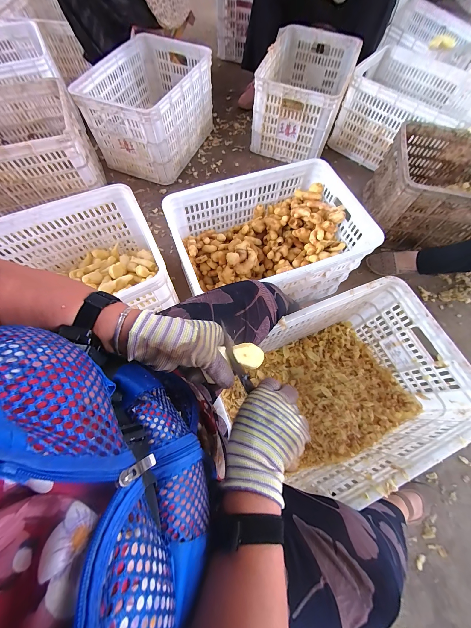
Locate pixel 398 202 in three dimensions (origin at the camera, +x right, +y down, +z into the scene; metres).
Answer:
(0.549, -0.375, 0.796)

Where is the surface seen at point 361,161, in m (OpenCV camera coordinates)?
(0.613, -0.741, 1.142)

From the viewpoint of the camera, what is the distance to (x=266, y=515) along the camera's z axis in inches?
9.25

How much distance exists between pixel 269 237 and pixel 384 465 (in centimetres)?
68.1

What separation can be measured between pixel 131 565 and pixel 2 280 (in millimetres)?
274

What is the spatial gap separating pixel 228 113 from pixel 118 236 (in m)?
1.003

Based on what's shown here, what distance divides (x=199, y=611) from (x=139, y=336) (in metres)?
0.246

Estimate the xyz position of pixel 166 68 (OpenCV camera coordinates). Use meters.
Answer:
(-0.318, -1.126, 1.083)

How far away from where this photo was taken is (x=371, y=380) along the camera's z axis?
0.690 m

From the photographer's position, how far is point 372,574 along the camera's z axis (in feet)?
0.978

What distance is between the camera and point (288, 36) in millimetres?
1115

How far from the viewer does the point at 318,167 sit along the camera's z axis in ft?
2.418

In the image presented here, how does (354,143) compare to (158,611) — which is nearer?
(158,611)

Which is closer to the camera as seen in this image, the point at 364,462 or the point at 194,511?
the point at 194,511

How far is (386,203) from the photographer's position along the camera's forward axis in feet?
2.782

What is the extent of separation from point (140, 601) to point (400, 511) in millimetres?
638

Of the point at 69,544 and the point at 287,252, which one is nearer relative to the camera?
the point at 69,544

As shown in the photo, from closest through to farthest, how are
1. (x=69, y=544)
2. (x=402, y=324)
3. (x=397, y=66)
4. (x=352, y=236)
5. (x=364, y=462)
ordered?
(x=69, y=544) → (x=364, y=462) → (x=402, y=324) → (x=352, y=236) → (x=397, y=66)

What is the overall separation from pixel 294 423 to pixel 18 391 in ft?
0.848

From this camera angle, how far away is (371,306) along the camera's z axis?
0.681 metres

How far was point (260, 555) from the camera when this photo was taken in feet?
0.692

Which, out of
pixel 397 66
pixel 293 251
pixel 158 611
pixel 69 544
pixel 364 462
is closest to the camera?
pixel 69 544

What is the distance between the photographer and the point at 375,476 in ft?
1.442
